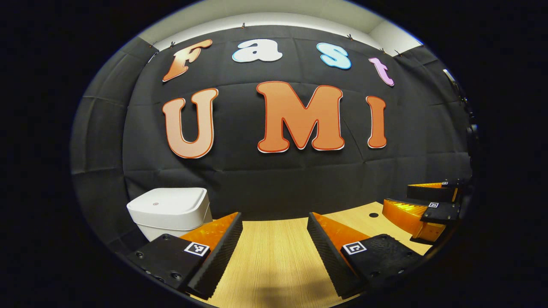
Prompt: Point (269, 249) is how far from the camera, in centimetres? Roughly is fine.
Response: 37 centimetres

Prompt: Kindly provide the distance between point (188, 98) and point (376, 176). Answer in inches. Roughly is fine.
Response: 39 inches

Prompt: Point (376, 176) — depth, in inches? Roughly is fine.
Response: 21 inches

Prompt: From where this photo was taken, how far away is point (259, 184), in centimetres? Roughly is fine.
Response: 53 centimetres

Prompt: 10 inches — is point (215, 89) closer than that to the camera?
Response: no

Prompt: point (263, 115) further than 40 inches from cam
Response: no

